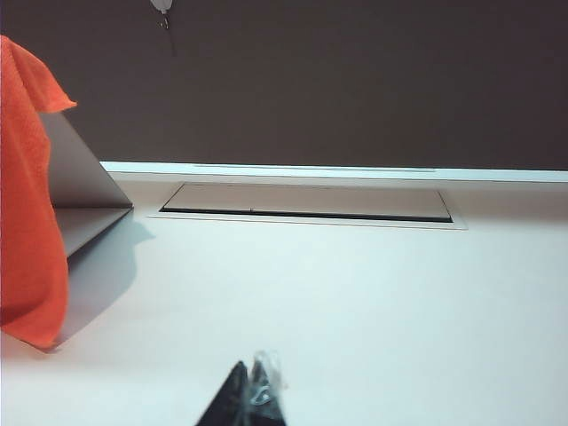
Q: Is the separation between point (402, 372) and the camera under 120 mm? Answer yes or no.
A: No.
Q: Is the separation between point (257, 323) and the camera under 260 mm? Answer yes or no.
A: No.
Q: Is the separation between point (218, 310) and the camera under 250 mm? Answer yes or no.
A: No.
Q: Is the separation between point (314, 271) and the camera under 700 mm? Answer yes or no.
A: Yes.
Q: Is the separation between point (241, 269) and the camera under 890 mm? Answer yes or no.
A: Yes.
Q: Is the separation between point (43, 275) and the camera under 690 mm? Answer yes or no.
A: Yes.
